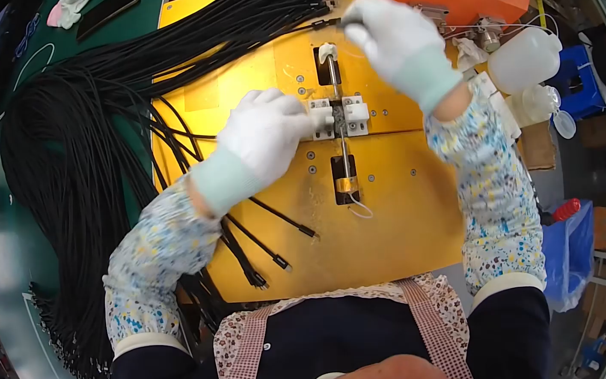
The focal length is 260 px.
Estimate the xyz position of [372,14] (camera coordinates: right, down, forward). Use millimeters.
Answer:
(60, -149, 182)

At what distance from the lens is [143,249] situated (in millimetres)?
227

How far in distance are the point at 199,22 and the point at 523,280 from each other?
0.499 m

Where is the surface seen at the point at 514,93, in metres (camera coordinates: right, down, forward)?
(0.347, -0.153, 0.303)

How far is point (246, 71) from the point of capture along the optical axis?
0.320m

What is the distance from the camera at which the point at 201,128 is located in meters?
0.319

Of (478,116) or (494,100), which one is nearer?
(478,116)

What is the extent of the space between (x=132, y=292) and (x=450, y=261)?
0.422 meters

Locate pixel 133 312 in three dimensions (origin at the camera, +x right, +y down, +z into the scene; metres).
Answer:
(-0.170, 0.126, 0.202)

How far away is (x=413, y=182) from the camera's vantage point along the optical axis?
326 mm

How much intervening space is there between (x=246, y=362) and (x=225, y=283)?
12.8 cm

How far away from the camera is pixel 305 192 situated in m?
0.321

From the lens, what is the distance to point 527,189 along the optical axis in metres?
0.203

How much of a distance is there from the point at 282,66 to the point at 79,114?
0.333 meters

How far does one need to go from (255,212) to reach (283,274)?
8.6 cm

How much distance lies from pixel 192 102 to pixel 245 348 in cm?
30.4

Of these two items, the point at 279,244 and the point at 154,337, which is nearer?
the point at 154,337

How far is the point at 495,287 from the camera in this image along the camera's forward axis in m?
0.193

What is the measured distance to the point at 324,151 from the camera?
319 millimetres

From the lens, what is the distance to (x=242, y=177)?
0.221 metres
